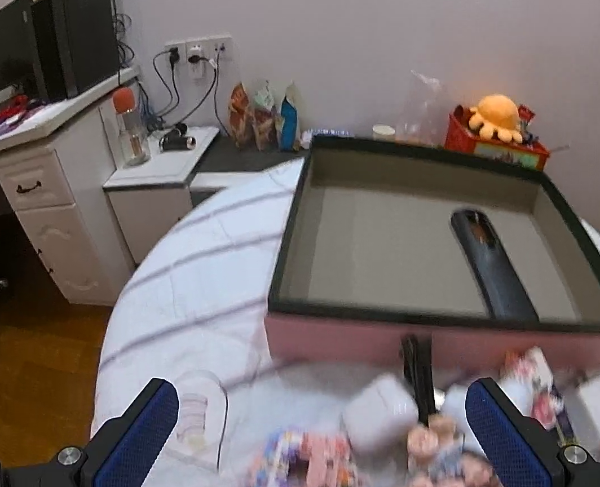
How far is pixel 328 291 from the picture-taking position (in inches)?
10.60

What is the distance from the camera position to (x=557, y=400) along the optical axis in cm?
16.0

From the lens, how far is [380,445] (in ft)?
0.542

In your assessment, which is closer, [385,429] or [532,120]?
[385,429]

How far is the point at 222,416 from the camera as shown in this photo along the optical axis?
0.193m

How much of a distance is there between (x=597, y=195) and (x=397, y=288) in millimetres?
1666

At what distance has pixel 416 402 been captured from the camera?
17.5 cm

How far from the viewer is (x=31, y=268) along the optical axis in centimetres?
133.4

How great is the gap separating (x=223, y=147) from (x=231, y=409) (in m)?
1.092

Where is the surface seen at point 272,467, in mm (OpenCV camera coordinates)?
(-16, 116, 153)

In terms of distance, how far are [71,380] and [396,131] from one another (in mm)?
1411

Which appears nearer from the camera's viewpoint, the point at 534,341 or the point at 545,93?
the point at 534,341

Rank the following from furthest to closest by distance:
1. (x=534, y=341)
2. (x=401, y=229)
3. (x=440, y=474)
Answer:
(x=401, y=229) > (x=534, y=341) > (x=440, y=474)

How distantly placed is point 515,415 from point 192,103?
132.8 centimetres

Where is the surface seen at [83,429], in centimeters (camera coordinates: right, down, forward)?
(-68.7, 54.8, 80.8)

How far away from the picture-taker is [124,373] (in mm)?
212

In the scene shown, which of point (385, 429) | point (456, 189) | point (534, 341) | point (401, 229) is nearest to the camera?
point (385, 429)

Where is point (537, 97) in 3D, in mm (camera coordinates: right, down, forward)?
(870, -580, 996)

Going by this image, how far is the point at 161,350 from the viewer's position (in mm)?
229

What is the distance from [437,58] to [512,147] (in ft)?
1.272

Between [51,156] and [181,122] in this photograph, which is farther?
[181,122]

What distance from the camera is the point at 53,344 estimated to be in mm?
1035

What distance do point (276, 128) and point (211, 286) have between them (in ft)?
3.052
